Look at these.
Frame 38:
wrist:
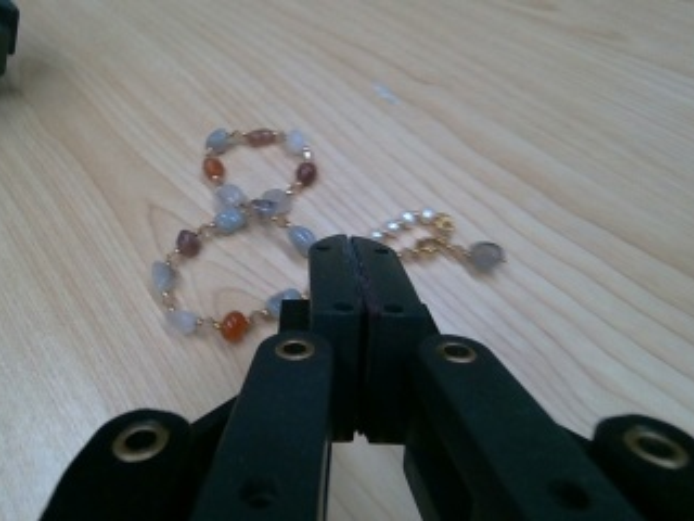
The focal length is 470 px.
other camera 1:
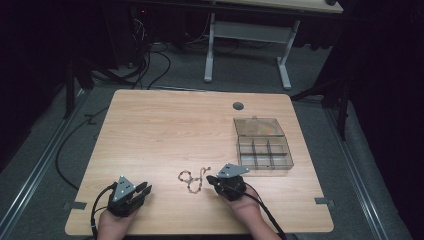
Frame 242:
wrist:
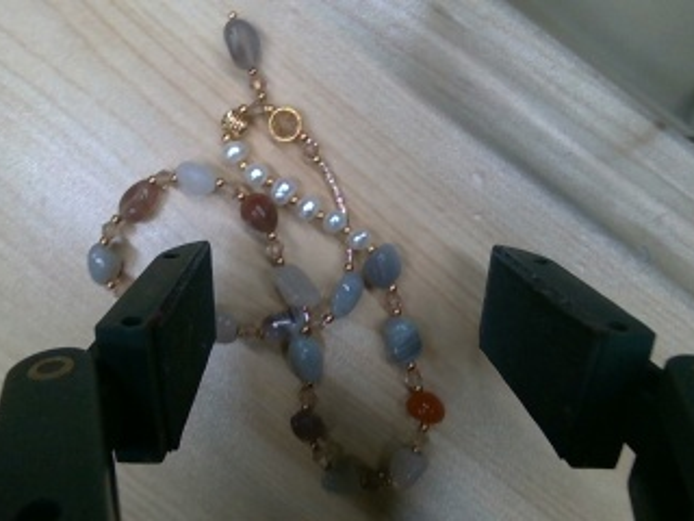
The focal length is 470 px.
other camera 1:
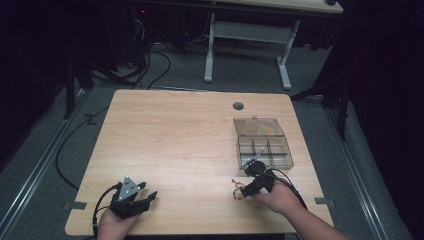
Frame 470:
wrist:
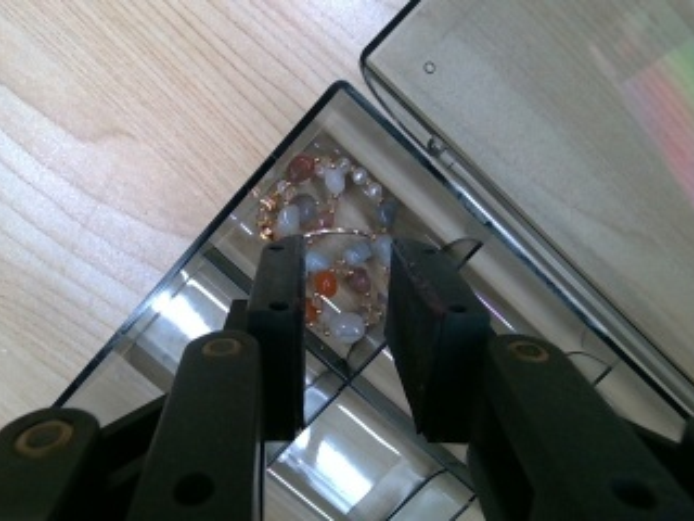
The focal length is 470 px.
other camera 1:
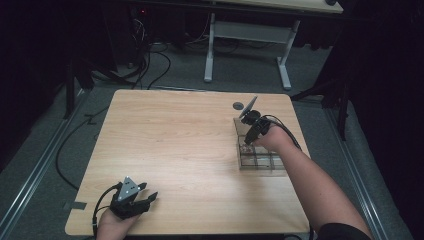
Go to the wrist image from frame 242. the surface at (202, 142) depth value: 11 cm
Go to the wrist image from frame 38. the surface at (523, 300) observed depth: 15 cm
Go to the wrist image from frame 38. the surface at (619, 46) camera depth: 23 cm
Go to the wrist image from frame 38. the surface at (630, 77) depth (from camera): 22 cm
